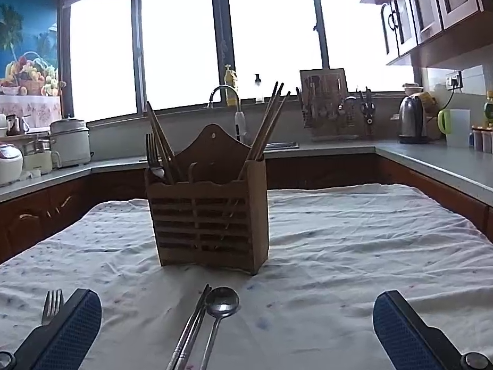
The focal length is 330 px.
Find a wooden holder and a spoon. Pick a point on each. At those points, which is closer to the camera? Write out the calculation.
Wooden holder: at (206, 223), depth ~ 40.4 cm
Spoon: at (223, 302), depth ~ 30.8 cm
Comparison: 30.8 < 40.4
Answer: spoon
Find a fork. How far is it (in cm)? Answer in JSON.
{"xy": [55, 295], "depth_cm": 33.9}
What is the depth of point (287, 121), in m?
1.957
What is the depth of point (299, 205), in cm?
67.0
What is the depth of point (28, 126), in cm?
190.8
